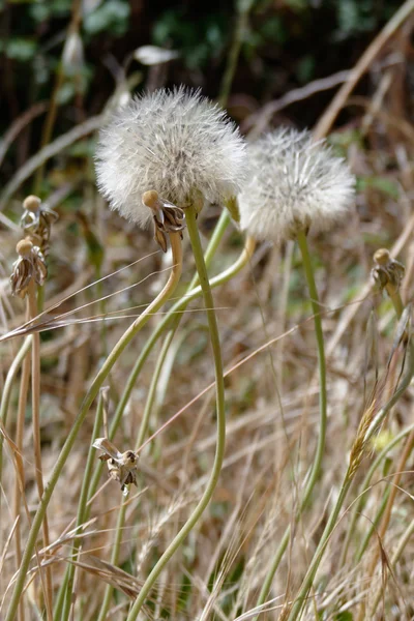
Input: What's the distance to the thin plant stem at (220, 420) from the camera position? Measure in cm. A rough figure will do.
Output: 33
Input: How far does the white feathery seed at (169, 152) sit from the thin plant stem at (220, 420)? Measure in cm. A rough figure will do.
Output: 8
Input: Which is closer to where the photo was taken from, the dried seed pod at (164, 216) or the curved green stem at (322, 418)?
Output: dried seed pod
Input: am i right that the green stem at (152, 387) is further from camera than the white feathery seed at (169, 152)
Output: Yes.
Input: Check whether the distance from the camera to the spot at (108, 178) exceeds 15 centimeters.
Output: Yes.
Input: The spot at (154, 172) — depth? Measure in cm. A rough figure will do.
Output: 33
